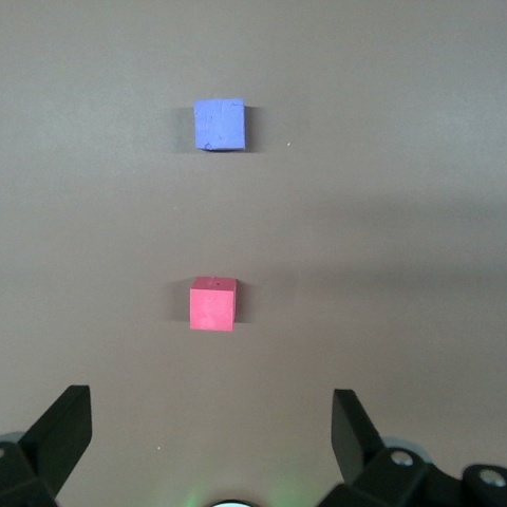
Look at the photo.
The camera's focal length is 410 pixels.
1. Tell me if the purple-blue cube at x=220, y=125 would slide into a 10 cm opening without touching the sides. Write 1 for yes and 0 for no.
1
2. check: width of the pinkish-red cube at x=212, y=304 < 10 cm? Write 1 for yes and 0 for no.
1
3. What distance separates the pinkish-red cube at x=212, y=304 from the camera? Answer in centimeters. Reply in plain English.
Maybe 56.3 cm.
